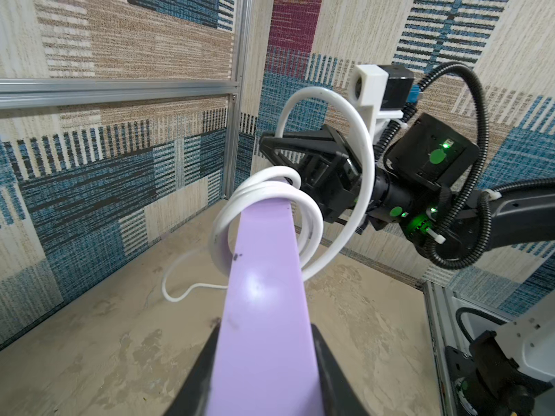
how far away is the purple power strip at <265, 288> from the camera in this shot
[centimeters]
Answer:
Somewhere near 9.4 cm.
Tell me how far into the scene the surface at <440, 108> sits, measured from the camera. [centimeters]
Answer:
56.9 cm.
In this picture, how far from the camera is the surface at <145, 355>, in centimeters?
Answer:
The surface at <145, 355> sits about 40.9 cm away.
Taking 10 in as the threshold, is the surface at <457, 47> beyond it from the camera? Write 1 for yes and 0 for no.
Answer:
1
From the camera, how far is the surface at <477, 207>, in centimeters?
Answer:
Around 28.4 cm.
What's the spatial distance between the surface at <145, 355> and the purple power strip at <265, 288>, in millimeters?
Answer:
It's about 446 mm.
